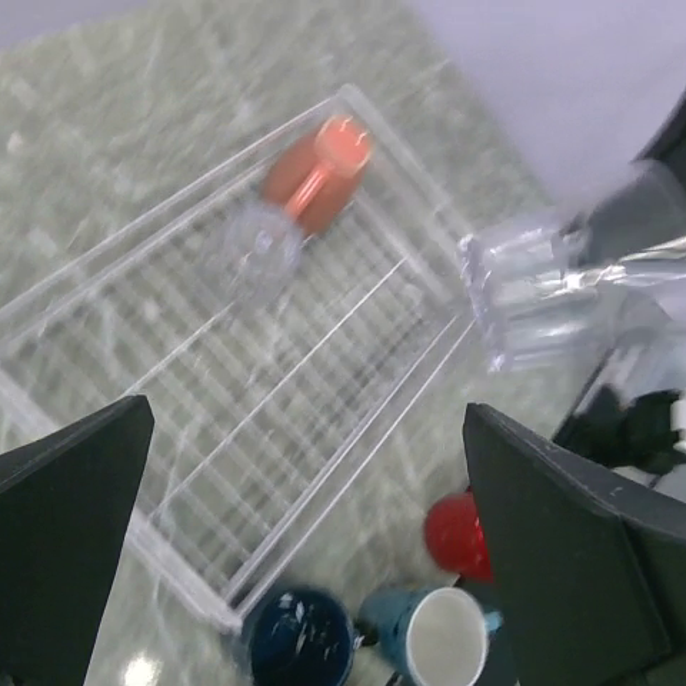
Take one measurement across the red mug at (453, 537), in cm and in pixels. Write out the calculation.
Actual size: about 7.6 cm
Opposite edges: (444, 498), (463, 574)
Apparent size = sqrt((463 - 444)^2 + (574 - 498)^2) = 78 px
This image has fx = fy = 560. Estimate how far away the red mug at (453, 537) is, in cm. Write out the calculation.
Distance = focal length * actual size / apparent size = 560 * 7.6 / 78 = 54.6 cm
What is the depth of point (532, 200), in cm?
83.3
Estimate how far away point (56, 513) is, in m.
0.10
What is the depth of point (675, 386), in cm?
86.9
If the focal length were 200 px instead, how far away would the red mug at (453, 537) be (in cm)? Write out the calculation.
Distance = focal length * actual size / apparent size = 200 * 7.6 / 78 = 19.5 cm
